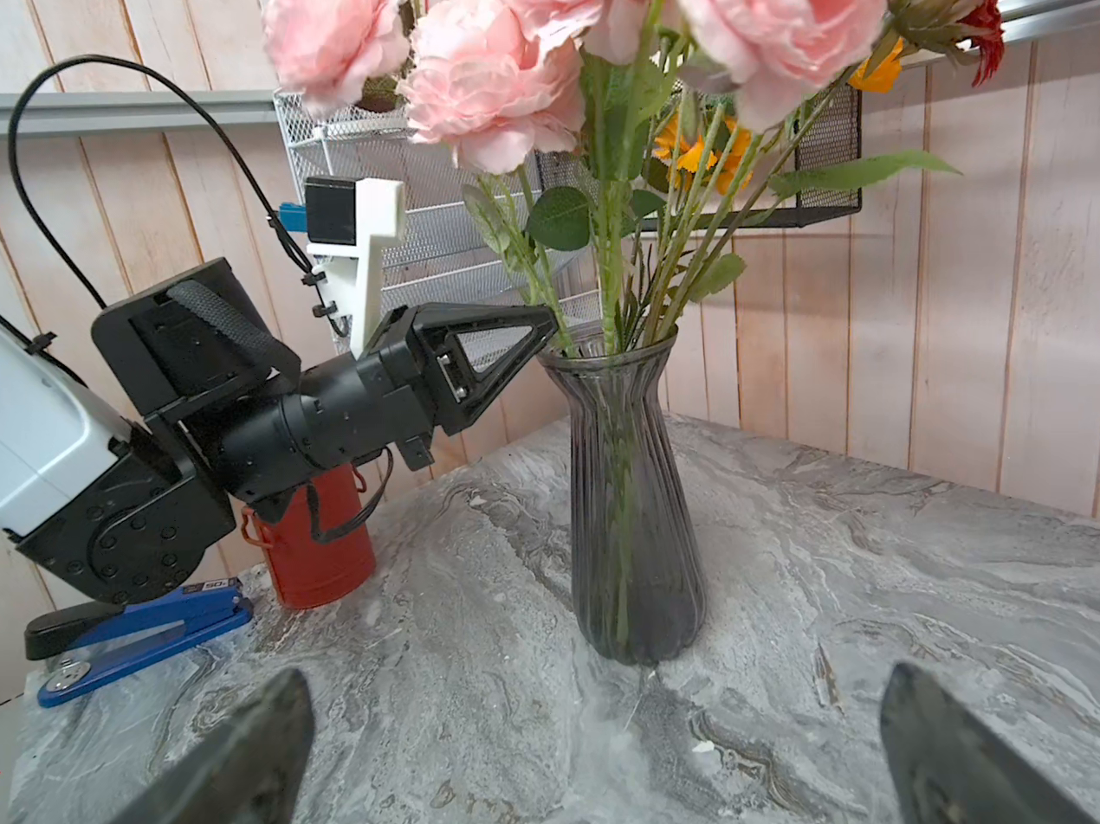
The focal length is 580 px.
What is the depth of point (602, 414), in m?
0.368
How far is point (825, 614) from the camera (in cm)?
43.2
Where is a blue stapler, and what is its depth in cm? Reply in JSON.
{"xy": [204, 609], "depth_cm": 51.0}
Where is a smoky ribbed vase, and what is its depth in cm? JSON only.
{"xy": [637, 581], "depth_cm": 39.3}
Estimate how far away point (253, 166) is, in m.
0.628
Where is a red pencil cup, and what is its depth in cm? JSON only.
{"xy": [320, 574], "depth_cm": 53.0}
